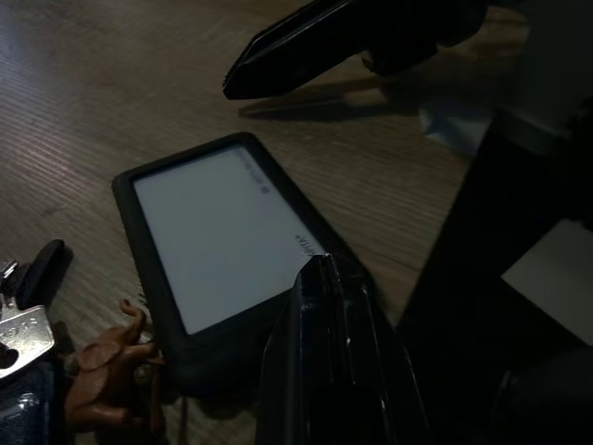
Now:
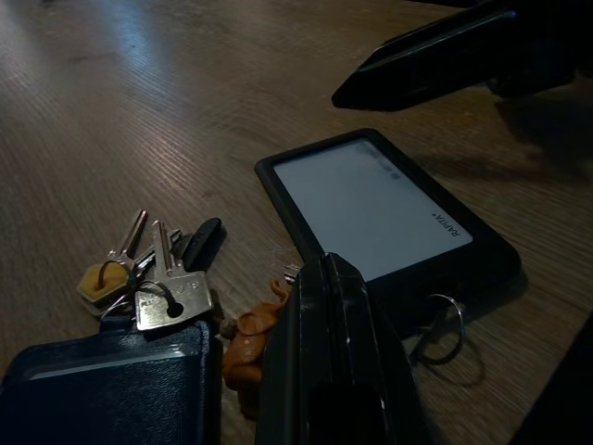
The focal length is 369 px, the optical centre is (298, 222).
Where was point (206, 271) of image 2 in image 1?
[48, 302]
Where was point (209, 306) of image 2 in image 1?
[51, 344]
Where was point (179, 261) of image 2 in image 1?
[11, 300]
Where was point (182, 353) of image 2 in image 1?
[21, 406]
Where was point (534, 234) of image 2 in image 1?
[379, 206]
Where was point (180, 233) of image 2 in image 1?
[15, 263]
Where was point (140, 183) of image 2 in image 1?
out of view
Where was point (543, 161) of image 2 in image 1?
[386, 134]
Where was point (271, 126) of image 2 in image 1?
[120, 125]
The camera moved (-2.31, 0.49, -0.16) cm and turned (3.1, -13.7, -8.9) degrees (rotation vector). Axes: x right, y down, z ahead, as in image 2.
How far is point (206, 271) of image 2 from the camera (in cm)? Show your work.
Same point in image 1: (48, 302)
Lens distortion: small
Without the rotation = (48, 302) rotated by (-3.1, 13.7, 8.9) degrees = (149, 283)
Parallax in x = 149 - 206 = -57 px
Pixels from centre = 149 - 298 = -149 px
Depth = (focal length * move right - pixels from centre * move ahead) / parallax = (369 * (-2.31) - (-149) * (-0.16)) / (-57) = (-852.39 - 23.84) / (-57) = -876.23 / (-57) = 15.4 cm
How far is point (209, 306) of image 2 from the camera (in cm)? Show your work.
Same point in image 1: (51, 344)
Lens distortion: too large to triangulate
Depth by eye ≈ 13.0 cm
